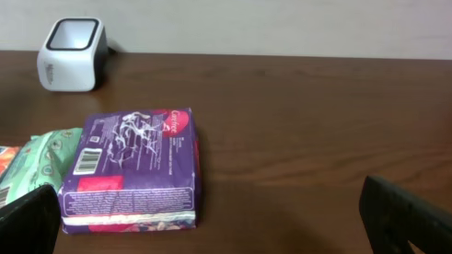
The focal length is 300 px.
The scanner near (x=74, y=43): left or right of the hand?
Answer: Left
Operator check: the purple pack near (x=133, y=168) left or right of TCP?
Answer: Left
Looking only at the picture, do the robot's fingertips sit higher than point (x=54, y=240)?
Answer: Yes
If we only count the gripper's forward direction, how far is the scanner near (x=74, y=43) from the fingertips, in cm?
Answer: 39.2 cm
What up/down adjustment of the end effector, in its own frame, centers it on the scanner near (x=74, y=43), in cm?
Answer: Down by 4.5 cm
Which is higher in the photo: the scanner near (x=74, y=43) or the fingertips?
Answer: The scanner near (x=74, y=43)
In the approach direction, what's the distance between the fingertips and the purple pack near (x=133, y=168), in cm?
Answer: 13.6 cm
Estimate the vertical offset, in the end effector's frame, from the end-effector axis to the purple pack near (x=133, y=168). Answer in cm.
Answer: Down by 9.0 cm
